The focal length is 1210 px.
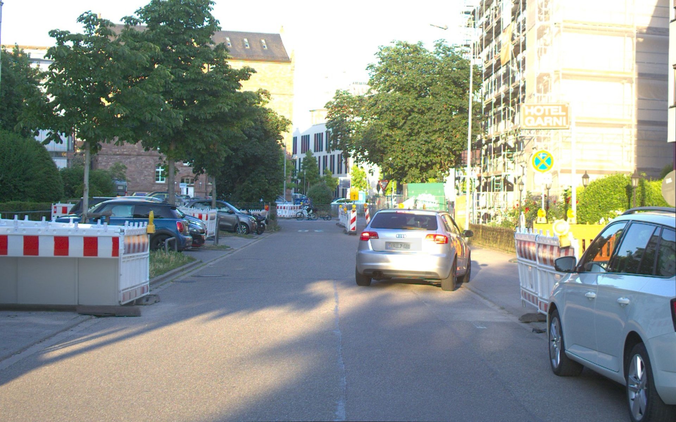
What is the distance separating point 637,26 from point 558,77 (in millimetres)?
4389

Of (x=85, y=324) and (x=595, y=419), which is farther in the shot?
(x=85, y=324)

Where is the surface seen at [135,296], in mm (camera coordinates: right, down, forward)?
(-2619, 1173, 15807)

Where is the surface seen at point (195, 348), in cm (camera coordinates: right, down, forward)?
(-136, 137, 1171)

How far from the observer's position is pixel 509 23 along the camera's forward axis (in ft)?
212

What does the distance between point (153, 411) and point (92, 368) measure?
2.21m

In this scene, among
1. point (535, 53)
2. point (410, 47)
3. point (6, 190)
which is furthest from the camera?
point (410, 47)

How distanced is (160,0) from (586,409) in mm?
31424

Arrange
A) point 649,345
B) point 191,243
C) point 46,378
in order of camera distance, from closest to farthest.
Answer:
point 649,345
point 46,378
point 191,243

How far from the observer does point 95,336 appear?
12.9 metres

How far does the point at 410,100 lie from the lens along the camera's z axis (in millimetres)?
64482

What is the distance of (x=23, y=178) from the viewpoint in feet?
144

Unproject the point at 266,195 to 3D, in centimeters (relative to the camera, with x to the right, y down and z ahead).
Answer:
(-378, -61, 6588)

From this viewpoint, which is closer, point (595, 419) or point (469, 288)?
point (595, 419)

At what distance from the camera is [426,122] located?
64.2m

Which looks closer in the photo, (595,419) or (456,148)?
(595,419)

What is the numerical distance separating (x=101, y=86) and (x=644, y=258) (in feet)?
59.6

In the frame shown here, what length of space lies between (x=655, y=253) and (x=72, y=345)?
6.34 meters

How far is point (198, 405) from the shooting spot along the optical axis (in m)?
8.52

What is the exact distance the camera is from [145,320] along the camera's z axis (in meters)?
14.9

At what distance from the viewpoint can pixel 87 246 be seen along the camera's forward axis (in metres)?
15.0

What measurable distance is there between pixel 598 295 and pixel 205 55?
29.8 metres

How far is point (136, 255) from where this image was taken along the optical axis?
15737 mm
